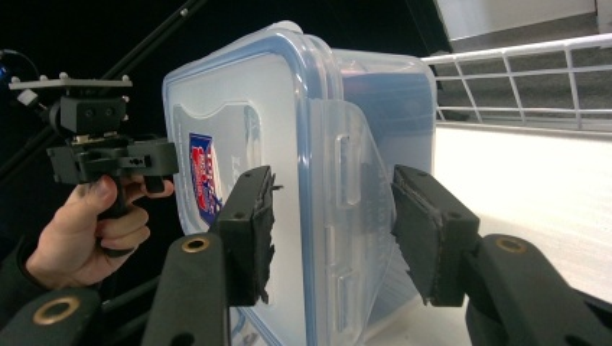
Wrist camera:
From the viewpoint of this shot, is the spot at pixel (129,228) under 20 centimeters away? Answer yes or no. No
Along the viewing direction, how far away is the spot at pixel (49,268)? Use a full sentence. The spot at pixel (49,268) appears at a camera distance of 29.5 centimeters.
what depth is the spot at pixel (482,307) at
Use a full sentence. Measured from the camera, the spot at pixel (482,307) is 6.7 centimeters away.
For this image, is the camera closer to the spot at pixel (537,165) or not, when compared with the spot at pixel (448,242)? Answer yes or no. No
What's the depth of the spot at pixel (585,183) in this frame? Tell me briefly. The spot at pixel (585,183) sits 32.5 centimeters from the camera.
What's the depth of the spot at pixel (583,26) in this frame? Use a full sentence. Along the camera's viewing axis, the spot at pixel (583,26) is 128.3 centimeters out.
Estimate, in the real 3D scene, the distance from the spot at pixel (482,307) to the spot at pixel (129,228). Use a full sentence. A straight line from the spot at pixel (482,307) to the spot at pixel (129,228) would be 31.9 centimeters long.
